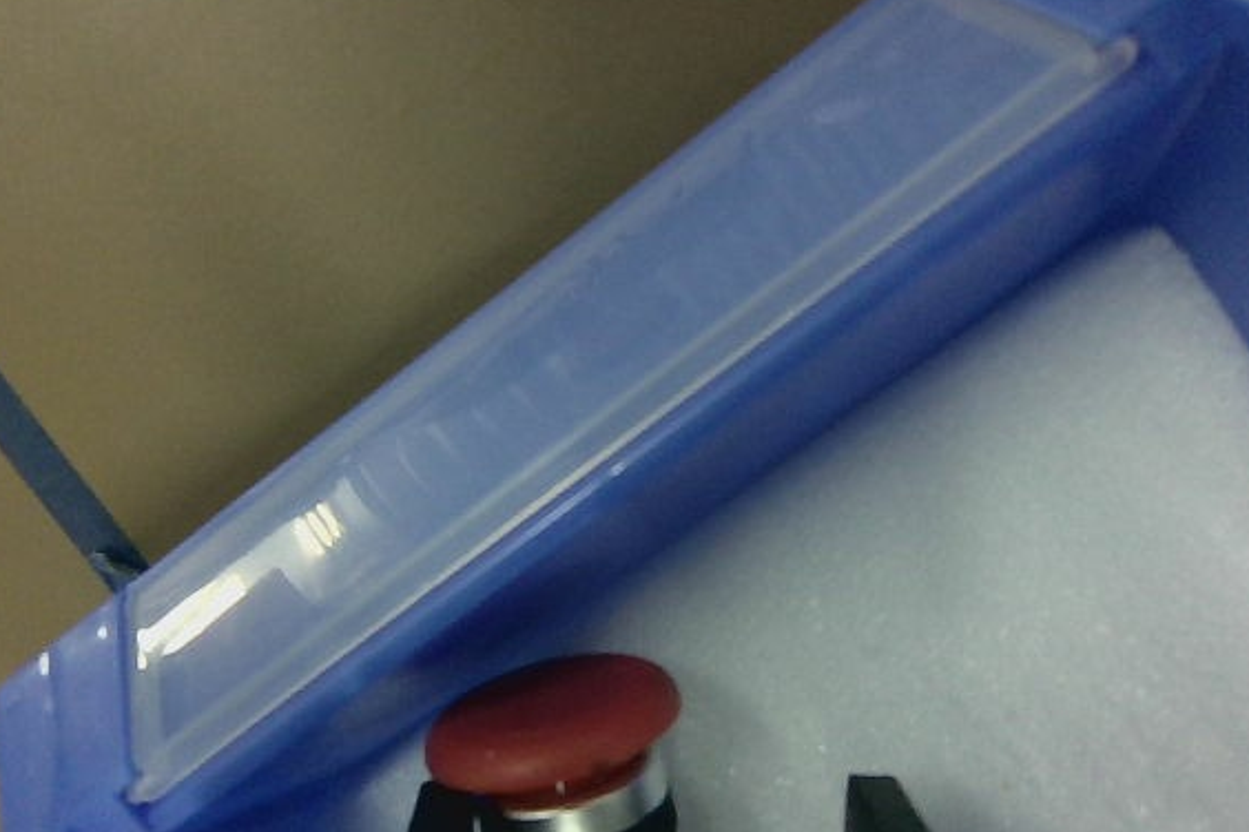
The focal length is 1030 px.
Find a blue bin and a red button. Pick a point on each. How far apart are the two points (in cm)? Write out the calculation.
Blue bin: at (1044, 91), depth ≈ 12.7 cm
Red button: at (556, 729), depth ≈ 14.5 cm
Difference in the image plane ≈ 10.3 cm
Depth difference = 14.5 - 12.7 = 1.8 cm
Total distance = √(difference in the image plane² + depth difference²) = √(10.3² + 1.8²) = 10.5 cm
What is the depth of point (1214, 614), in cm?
17.6
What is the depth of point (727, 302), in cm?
13.4
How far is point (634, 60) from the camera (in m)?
0.186
